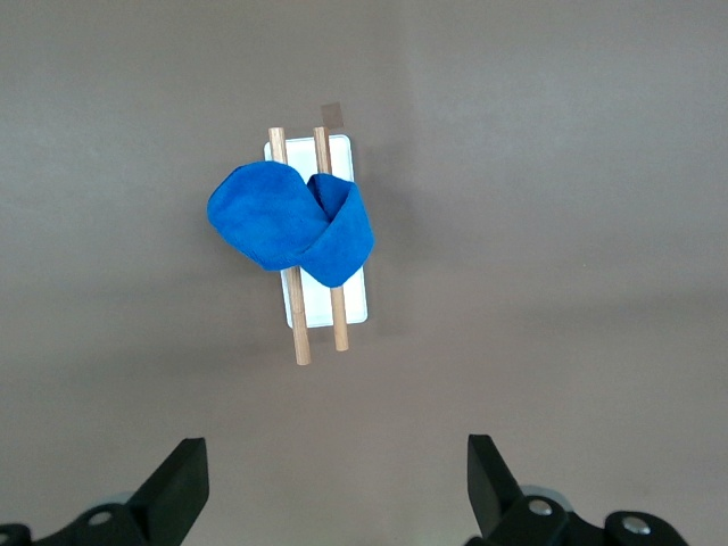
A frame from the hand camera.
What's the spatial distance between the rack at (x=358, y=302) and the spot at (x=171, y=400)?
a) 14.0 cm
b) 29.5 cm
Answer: b) 29.5 cm
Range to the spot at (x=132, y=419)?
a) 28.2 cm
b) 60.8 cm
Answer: b) 60.8 cm
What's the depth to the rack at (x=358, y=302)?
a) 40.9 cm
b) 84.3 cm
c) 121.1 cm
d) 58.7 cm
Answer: d) 58.7 cm
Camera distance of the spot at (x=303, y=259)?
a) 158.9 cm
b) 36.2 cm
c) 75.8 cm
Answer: b) 36.2 cm
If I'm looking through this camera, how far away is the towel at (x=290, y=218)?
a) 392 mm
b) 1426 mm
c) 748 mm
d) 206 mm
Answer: a) 392 mm
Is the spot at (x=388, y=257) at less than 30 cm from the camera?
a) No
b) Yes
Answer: a) No
